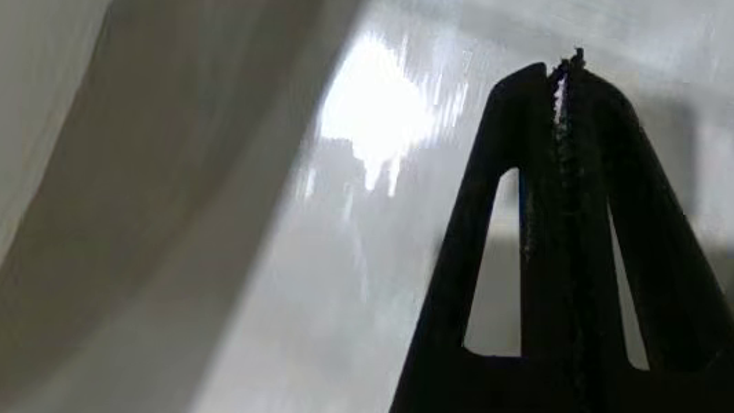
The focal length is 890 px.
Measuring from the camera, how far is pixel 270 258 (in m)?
0.32

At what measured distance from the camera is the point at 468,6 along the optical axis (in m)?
0.30

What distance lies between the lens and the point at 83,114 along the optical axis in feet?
1.05

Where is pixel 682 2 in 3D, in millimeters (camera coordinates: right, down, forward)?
(111, -72, 296)

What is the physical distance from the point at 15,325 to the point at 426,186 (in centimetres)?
15.3

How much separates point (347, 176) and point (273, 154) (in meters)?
0.03

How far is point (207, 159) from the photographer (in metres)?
0.32

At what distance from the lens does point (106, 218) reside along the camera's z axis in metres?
0.32

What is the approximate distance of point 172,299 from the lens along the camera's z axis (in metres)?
0.32

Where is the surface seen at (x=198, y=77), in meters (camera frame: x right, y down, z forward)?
(-0.058, -0.046, 0.316)

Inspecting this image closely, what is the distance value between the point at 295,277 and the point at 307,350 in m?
0.03

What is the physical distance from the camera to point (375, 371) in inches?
12.54

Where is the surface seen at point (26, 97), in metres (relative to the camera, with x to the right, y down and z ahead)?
(-0.115, -0.038, 0.311)

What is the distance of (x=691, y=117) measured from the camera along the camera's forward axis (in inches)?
11.85

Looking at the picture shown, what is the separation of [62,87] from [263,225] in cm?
8.6

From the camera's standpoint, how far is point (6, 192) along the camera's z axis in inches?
12.65

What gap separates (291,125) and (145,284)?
0.249 feet
